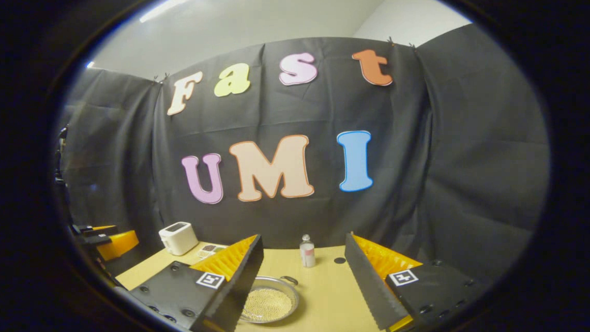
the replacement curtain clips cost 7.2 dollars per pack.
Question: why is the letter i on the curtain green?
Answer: it's actually blue

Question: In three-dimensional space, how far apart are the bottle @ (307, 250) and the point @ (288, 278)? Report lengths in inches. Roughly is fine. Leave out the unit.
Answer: 7

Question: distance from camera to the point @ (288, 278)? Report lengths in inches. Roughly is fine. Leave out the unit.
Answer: 19

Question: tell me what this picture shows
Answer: a fisheye view of a gripper over a table with a round pan and a small bottle, in front of a dark curtain with colorful letters on it.

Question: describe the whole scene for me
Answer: two black and yellow gripper fingers with square markers reach over a light tan table holding a round pan, a small bottle and a white boxy item. behind the table hangs a black curtain with big colorful letters spelling 'fast umi'. the edges of the view are dark and rounded, like a fisheye lens.

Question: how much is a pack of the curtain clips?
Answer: 7.2 dollars

